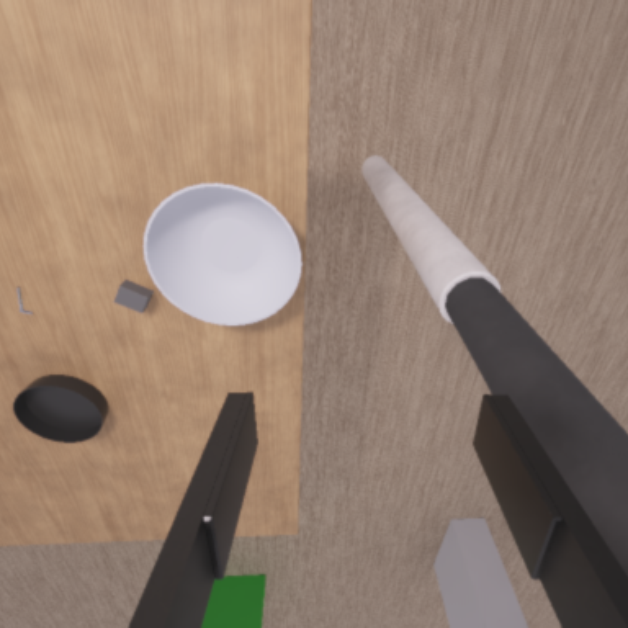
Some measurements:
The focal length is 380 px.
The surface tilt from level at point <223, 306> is 55°.
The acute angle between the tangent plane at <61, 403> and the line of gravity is 90°.
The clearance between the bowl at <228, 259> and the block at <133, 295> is 4.9 centimeters.
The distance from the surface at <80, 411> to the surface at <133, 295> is 26.5 centimeters.
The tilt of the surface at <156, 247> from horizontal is 62°.
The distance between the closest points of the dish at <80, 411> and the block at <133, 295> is 17.4 centimeters.
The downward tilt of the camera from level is 58°.
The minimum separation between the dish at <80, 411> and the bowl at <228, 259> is 24.4 centimeters.
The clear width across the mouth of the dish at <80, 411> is 12.1 centimeters.
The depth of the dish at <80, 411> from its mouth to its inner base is 2.3 centimeters.
